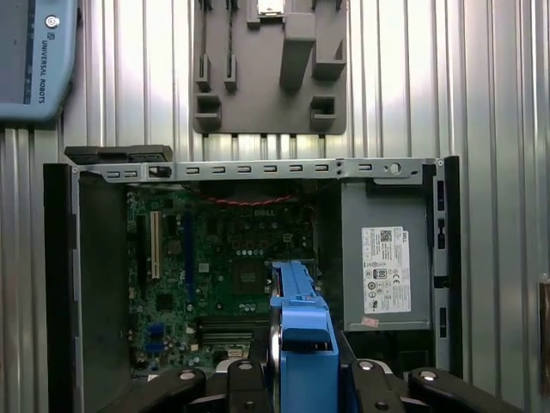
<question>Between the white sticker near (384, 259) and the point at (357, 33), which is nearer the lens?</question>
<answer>white sticker near (384, 259)</answer>
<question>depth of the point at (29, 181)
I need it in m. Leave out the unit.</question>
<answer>0.459</answer>
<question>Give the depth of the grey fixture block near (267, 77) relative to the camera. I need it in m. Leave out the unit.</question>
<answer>0.458</answer>
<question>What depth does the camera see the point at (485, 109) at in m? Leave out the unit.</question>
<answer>0.471</answer>
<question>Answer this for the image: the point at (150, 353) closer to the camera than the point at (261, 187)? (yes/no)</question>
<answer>No</answer>
